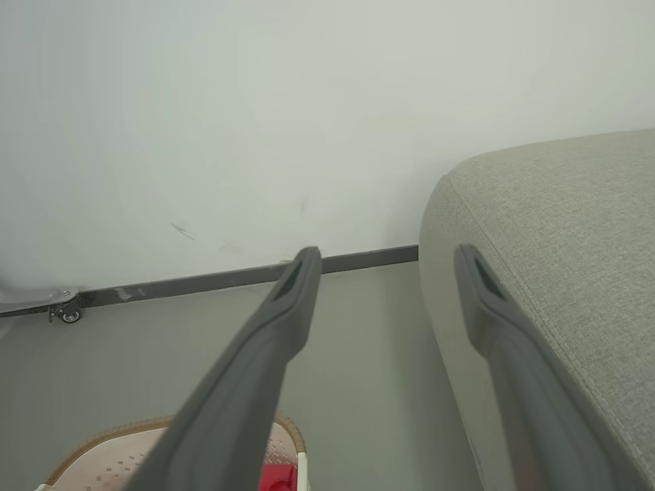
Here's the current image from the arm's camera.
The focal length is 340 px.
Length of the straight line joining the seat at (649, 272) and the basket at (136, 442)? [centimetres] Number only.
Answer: 56.8
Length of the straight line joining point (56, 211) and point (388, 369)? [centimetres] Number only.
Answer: 74.9
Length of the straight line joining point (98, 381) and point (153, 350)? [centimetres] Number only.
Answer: 10.9
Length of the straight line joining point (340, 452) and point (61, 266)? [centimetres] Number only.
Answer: 76.3
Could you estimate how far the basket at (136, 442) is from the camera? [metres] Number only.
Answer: 0.431
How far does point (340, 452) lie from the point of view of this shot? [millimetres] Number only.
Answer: 502
